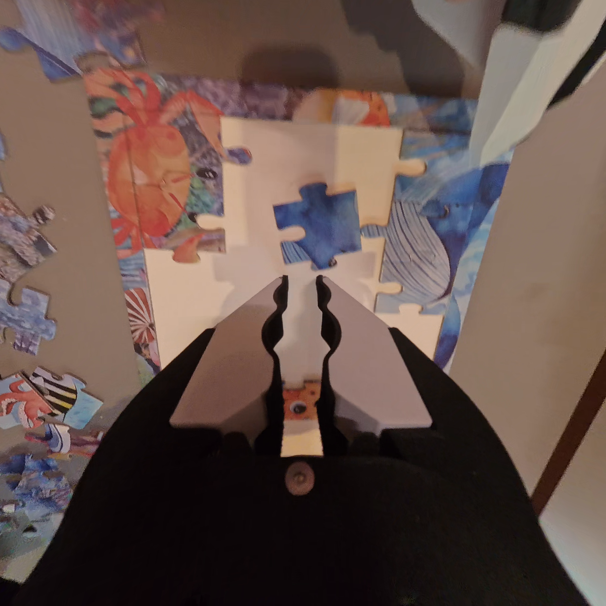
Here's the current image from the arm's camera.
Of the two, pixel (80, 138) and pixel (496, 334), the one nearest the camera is pixel (80, 138).
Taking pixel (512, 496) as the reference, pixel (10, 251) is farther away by nine centimetres.
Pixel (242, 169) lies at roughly fourteen centimetres from the camera.
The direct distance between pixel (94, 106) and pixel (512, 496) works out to twenty-one centimetres.
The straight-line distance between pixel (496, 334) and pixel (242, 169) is nineteen centimetres.
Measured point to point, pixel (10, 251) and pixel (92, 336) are six centimetres apart.
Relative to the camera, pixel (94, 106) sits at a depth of twelve centimetres.
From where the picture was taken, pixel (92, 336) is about seventeen centimetres away.
